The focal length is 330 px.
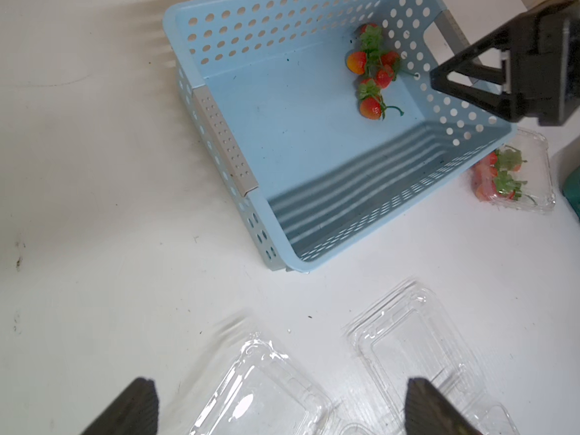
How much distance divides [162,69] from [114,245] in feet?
0.542

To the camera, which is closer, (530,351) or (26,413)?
(26,413)

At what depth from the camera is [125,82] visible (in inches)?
11.83

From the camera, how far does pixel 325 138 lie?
14.08 inches

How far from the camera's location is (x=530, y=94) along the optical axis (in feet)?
0.747

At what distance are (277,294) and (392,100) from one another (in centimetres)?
26.2

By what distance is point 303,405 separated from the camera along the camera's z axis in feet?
0.930

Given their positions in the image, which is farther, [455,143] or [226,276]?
[455,143]

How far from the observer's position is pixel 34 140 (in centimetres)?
26.4

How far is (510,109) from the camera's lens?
246mm

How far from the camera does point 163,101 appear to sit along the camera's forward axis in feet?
1.012

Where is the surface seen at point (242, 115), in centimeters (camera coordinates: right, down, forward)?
(-4.8, -9.7, 33.2)

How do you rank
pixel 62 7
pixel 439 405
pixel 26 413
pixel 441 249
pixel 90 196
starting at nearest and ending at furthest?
pixel 439 405 < pixel 26 413 < pixel 90 196 < pixel 62 7 < pixel 441 249

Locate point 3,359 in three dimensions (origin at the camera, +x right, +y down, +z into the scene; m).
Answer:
(-0.196, 0.091, 0.225)

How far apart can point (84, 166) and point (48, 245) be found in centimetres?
6.5

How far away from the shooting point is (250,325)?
285mm

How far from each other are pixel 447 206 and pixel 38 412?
41.5 cm
